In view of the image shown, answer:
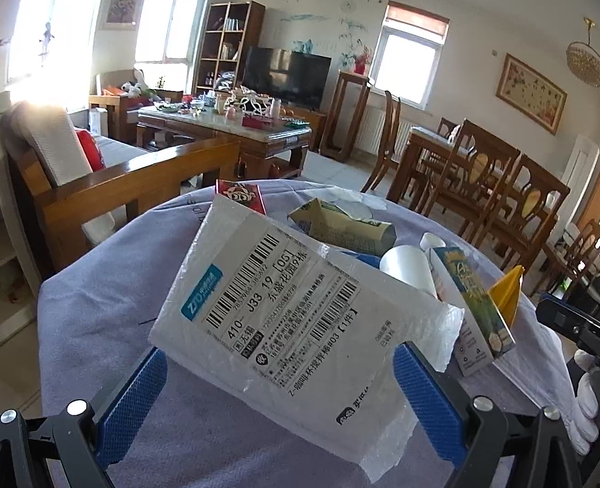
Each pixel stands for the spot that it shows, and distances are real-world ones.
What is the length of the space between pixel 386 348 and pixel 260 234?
0.301ft

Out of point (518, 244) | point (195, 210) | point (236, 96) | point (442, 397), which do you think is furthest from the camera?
point (236, 96)

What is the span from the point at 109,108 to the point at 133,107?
10.32 inches

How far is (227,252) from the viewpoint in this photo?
0.157 m

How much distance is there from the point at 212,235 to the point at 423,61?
374.7cm

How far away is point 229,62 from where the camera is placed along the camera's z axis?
333.5cm

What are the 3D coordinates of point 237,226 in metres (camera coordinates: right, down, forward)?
(-0.036, -0.010, 0.161)

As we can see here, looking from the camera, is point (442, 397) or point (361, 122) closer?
point (442, 397)

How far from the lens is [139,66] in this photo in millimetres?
2612

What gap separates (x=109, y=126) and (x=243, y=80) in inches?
76.73

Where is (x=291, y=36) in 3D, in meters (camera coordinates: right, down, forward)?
(-0.059, -2.850, 3.123)

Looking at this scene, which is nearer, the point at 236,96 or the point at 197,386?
the point at 197,386

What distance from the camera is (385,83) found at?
3.045 metres

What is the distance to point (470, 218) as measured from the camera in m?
1.697

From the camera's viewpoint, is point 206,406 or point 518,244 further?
point 518,244

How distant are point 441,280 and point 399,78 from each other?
142.57 inches

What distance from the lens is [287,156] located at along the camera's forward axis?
2.464 metres

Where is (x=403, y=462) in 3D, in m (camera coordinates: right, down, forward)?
(0.067, 0.131, 0.127)

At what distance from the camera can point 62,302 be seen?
0.151 metres

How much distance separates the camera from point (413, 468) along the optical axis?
0.124 metres

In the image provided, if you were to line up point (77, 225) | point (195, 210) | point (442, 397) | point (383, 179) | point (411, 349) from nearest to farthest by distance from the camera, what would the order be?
point (442, 397) → point (411, 349) → point (195, 210) → point (77, 225) → point (383, 179)

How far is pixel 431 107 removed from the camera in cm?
289.3

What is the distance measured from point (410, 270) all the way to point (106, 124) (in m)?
3.004
